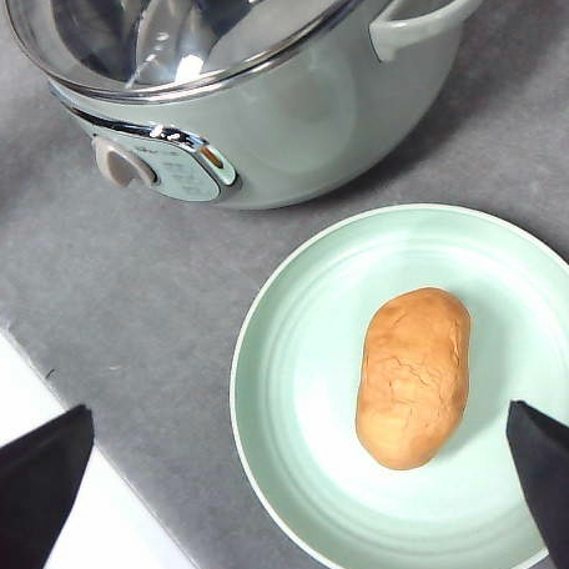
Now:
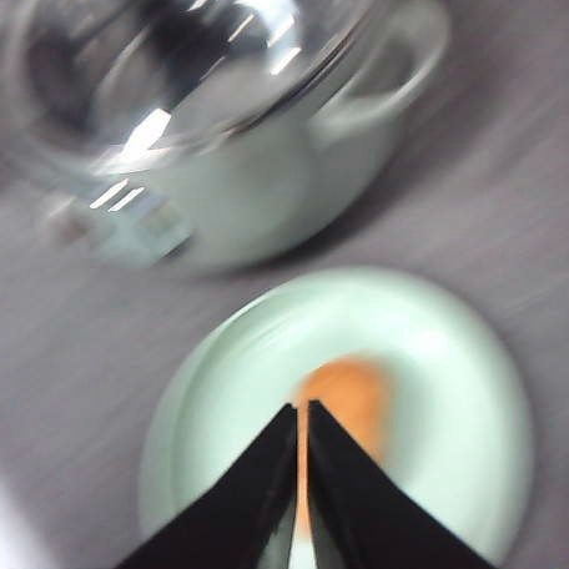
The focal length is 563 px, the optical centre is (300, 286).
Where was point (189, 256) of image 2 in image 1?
[243, 193]
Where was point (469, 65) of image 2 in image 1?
out of view
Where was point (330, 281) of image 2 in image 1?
[393, 214]
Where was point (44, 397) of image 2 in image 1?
[109, 342]
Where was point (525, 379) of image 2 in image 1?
out of view
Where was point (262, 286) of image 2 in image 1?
[320, 223]
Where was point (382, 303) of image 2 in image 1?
[451, 236]
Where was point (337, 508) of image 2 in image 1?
on the gripper
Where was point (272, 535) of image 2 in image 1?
on the gripper
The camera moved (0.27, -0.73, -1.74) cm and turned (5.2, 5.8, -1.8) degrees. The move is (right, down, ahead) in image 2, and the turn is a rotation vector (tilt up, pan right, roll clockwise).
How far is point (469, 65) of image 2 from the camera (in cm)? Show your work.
Same point in image 1: out of view, so can't triangulate
Estimated depth ≈ 41.8 cm
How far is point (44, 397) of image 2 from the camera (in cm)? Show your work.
Same point in image 1: (109, 342)
Lens distortion: small
Without the rotation = (109, 342) rotated by (-5.2, -5.8, 1.8) degrees = (37, 390)
Parallax in x = 37 - 44 = -7 px, too small to triangulate
Estimated depth ≈ 38.6 cm
